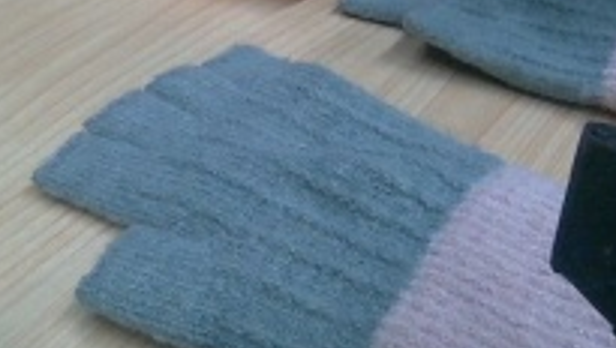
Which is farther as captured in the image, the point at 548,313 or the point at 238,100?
the point at 238,100

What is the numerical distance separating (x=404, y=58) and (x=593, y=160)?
158 mm

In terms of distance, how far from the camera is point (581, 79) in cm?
22.9

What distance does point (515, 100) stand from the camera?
0.760 ft

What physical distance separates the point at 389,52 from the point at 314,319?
0.436ft

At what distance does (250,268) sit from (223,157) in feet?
0.131

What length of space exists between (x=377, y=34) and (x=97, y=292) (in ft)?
0.519

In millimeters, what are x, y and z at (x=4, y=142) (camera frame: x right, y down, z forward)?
(-96, -10, 194)

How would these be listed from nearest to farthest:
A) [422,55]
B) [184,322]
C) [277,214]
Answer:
[184,322] < [277,214] < [422,55]

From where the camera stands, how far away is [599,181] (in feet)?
0.308

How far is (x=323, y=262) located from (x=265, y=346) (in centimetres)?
2.5

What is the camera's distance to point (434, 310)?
5.71 inches

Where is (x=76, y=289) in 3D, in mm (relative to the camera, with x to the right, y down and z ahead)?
(-54, 27, 147)

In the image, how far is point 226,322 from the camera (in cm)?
14.3

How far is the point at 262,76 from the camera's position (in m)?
0.216

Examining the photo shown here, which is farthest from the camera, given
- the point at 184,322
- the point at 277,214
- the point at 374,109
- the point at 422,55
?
the point at 422,55

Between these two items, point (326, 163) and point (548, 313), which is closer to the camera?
point (548, 313)

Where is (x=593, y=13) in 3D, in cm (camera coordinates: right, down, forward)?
(10.4, -6.0, 26.1)

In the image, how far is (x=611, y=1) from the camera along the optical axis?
0.267 meters

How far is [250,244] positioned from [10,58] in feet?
0.442

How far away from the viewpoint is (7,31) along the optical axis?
0.245 meters

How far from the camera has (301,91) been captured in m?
0.208

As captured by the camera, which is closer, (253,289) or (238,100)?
(253,289)
